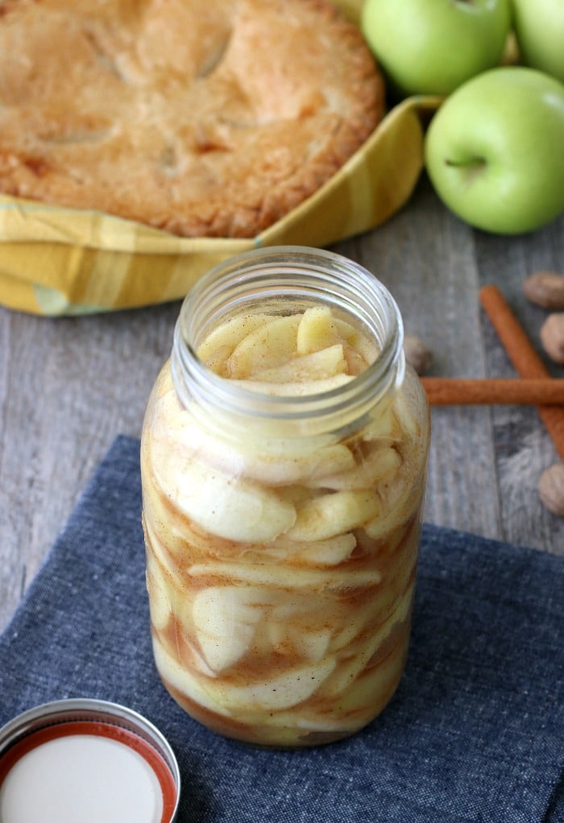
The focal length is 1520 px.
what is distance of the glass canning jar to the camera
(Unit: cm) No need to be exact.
47 cm
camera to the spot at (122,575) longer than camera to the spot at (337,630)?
yes
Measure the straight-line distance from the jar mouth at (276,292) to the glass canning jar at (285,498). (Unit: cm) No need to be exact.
8 cm
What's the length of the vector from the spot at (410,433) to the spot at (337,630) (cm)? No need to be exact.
7 cm
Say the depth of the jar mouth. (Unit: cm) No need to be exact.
52 cm
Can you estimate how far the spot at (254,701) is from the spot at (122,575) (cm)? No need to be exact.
10 cm
